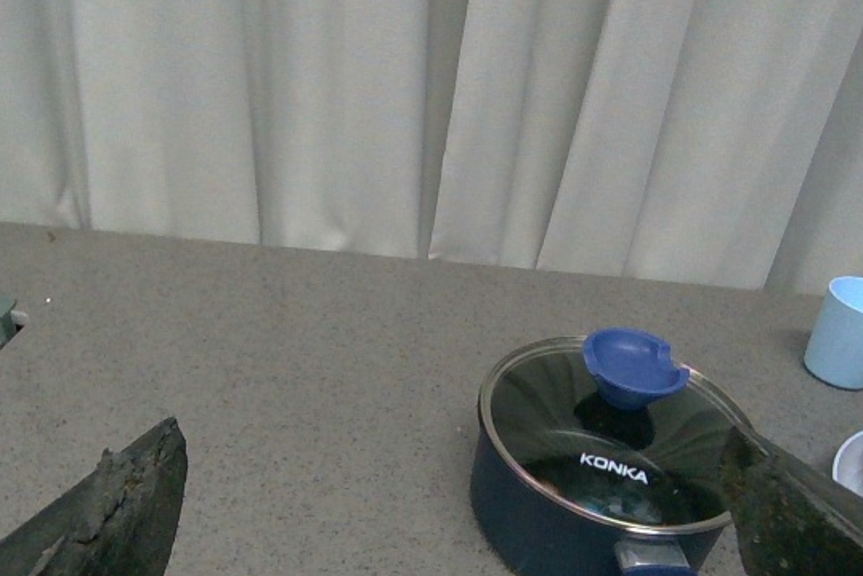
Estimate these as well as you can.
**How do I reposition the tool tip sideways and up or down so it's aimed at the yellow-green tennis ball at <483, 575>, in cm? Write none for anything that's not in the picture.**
none

**Find a pot and give the pixel. Write none for anything that's not in the picture.**
<583, 517>

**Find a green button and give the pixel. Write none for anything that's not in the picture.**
none

